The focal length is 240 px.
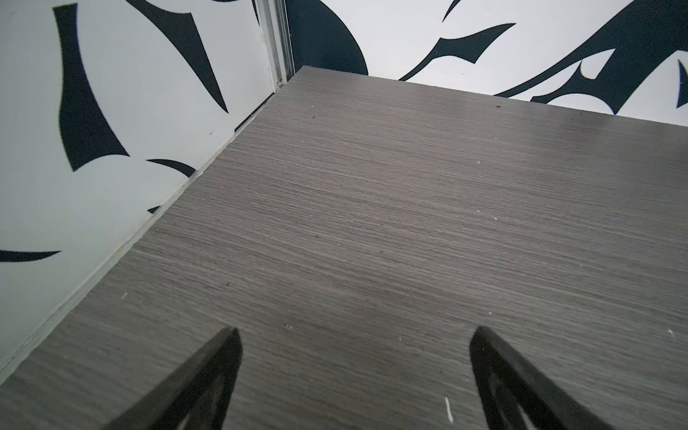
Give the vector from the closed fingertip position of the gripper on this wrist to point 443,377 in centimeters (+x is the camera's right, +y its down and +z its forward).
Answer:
(5.4, 4.3, 4.7)

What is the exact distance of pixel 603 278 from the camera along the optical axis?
0.182m

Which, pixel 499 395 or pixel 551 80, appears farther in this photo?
pixel 551 80

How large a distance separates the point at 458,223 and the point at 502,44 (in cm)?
29.9

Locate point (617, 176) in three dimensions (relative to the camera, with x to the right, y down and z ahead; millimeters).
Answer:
(283, -28, 257)

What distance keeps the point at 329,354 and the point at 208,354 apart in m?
0.086

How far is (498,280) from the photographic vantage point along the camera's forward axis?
0.180 m

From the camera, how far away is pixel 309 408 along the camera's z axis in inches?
5.17

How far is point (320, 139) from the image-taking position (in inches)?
11.32

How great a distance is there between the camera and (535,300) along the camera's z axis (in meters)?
0.171

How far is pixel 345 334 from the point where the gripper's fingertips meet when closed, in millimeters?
67

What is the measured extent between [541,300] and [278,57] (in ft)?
1.558

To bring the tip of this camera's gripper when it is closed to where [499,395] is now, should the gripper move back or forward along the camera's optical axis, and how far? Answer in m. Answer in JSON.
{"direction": "back", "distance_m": 0.017}

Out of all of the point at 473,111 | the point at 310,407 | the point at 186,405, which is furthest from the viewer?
the point at 473,111

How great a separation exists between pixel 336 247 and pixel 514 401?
0.141 meters

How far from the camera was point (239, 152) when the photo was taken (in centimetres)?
26.9

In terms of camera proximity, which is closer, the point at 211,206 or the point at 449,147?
the point at 211,206

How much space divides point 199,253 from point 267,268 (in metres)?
0.058

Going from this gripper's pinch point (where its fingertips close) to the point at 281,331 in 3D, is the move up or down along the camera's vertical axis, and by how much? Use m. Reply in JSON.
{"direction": "down", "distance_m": 0.025}

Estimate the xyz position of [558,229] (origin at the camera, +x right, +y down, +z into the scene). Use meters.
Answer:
(0.180, 0.020, 0.211)

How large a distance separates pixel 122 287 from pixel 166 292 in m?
0.032

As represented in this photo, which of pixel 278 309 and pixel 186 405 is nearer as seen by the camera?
pixel 186 405

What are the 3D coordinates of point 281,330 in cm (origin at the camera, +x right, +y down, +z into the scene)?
(-4.6, 7.6, 15.5)

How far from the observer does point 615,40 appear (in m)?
0.316

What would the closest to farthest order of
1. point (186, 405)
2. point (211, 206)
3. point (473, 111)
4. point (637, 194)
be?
point (186, 405), point (211, 206), point (637, 194), point (473, 111)

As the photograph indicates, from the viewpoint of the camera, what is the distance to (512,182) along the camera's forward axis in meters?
0.248

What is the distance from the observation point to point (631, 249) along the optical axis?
0.199m
